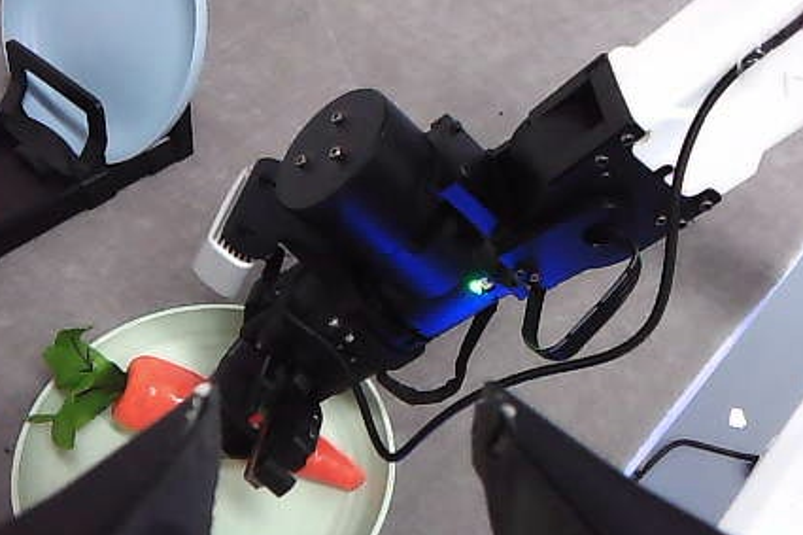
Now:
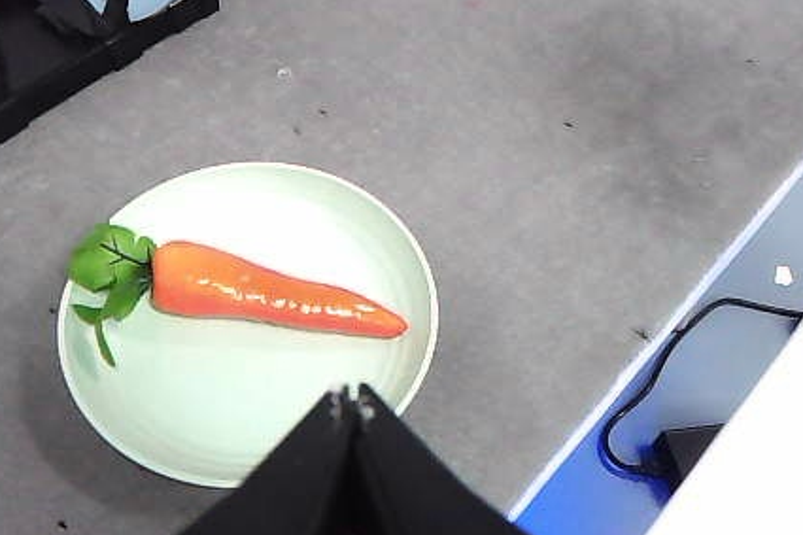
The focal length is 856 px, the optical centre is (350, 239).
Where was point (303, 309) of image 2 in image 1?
hidden
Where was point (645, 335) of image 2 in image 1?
hidden
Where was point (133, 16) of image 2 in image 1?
[110, 158]
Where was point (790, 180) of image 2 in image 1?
[732, 337]
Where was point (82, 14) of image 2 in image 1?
[60, 155]
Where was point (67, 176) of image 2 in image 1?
[33, 313]
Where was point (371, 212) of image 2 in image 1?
hidden
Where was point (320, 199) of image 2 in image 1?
hidden
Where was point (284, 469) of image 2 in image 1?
on the gripper
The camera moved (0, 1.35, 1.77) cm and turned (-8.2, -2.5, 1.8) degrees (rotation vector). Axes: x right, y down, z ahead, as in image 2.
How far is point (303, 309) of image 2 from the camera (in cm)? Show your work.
In image 1: hidden, so can't triangulate
Depth ≈ 46.4 cm
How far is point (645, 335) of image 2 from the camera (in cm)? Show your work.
In image 1: hidden, so can't triangulate
Depth ≈ 48.8 cm
